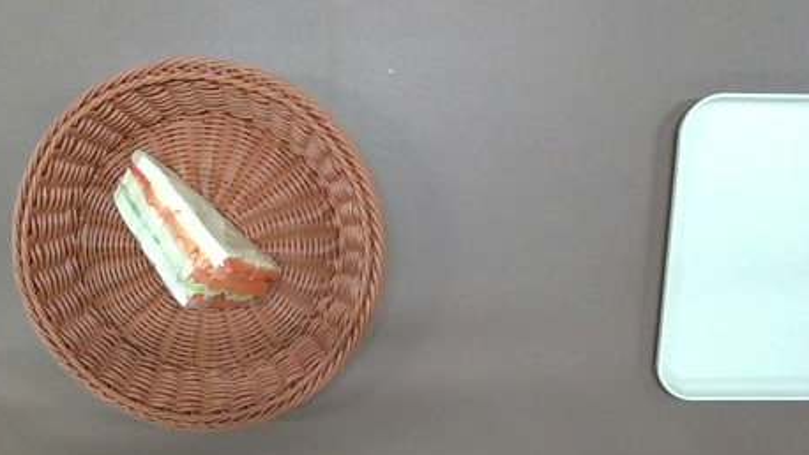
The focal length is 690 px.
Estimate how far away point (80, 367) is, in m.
0.556
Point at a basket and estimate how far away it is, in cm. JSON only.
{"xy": [318, 334], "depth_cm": 57.7}
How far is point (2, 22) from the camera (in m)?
0.560
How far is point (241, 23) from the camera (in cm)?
56.1
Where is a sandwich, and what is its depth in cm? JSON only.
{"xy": [191, 231], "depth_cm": 48.3}
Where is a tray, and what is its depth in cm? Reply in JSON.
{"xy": [786, 246], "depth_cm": 59.0}
